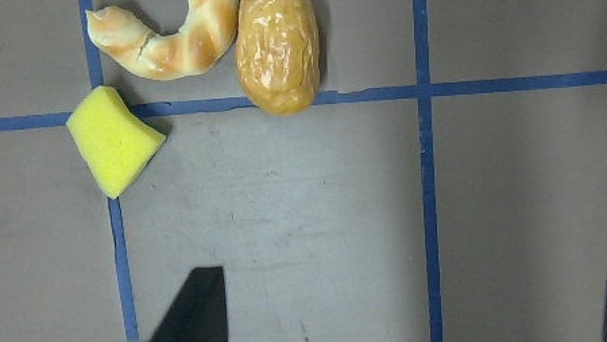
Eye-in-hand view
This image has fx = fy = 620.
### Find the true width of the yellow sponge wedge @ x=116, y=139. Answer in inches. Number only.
2.4

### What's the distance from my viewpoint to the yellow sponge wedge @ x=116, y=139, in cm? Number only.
43.0

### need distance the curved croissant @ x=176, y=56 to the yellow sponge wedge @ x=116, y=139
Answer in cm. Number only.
7.2

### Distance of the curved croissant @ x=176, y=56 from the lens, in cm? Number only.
42.0

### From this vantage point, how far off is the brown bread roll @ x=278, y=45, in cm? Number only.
39.6

